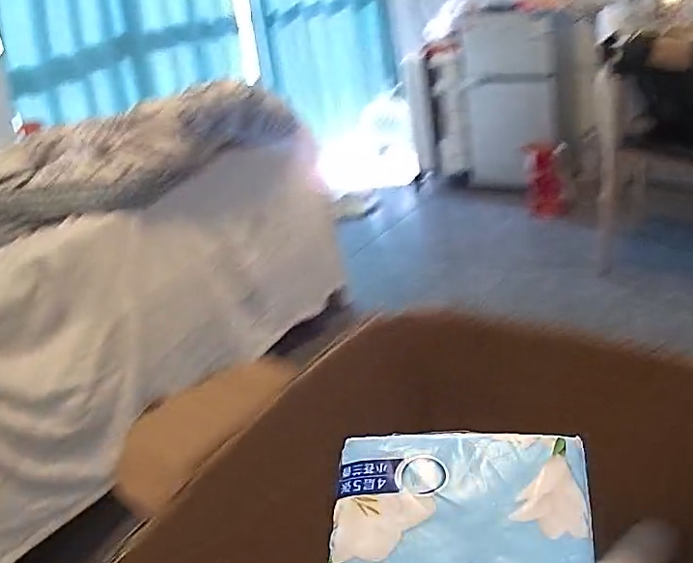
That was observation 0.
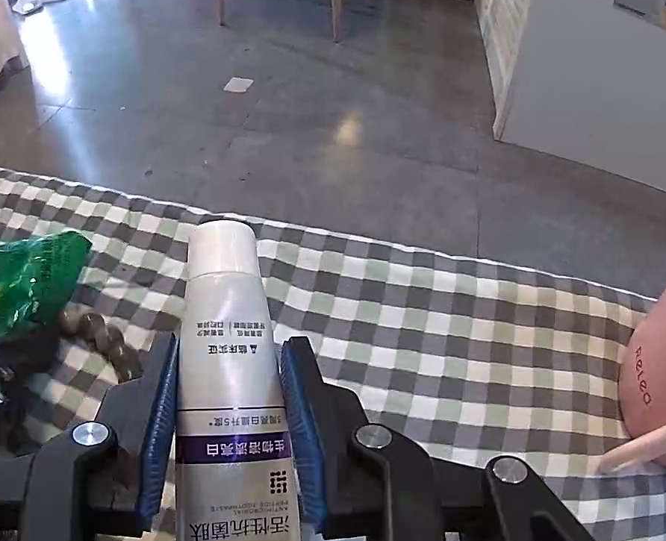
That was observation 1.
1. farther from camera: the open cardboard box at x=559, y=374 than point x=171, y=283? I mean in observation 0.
no
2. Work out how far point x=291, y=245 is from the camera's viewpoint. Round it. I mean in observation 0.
Seen from the camera, point x=291, y=245 lies at a depth of 152 cm.
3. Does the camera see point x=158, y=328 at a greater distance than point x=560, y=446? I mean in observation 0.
yes
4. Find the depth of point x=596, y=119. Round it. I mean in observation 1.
Point x=596, y=119 appears at a camera distance of 101 cm.
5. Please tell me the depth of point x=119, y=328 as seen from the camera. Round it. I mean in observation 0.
The distance between the lens and point x=119, y=328 is 110 cm.
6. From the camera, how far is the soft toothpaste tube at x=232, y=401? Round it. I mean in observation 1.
Measured from the camera, the soft toothpaste tube at x=232, y=401 is 10 cm away.
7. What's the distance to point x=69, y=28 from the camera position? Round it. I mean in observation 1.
Point x=69, y=28 lies at roughly 156 cm from the camera.
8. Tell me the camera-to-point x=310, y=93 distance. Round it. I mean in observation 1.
Along the camera's viewing axis, point x=310, y=93 is 123 cm out.
